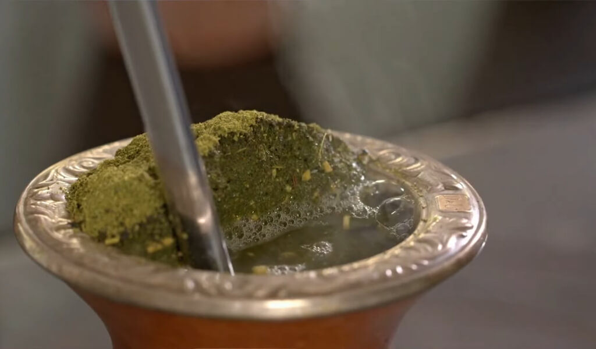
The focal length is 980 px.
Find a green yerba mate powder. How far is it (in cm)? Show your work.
Location: (233, 173)
Opposite edges: (71, 216), (347, 149)
Apparent size = √((347 - 71)² + (216 - 149)²) = 284 px
Physical size ≈ 6.0 cm
Distance from the camera = focal length · physical size / apparent size = 980 · 6.0 / 284 = 20.7 cm
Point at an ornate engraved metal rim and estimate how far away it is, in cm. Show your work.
Location: (261, 294)
Opposite edges: (28, 254), (482, 244)
Apparent size = √((482 - 28)² + (254 - 244)²) = 454 px
Physical size ≈ 8.5 cm
Distance from the camera = focal length · physical size / apparent size = 980 · 8.5 / 454 = 18.3 cm
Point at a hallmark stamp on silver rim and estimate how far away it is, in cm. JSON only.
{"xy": [453, 203], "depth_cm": 21.3}
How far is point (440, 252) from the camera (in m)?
0.191
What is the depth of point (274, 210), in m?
0.216
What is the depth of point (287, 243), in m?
0.212
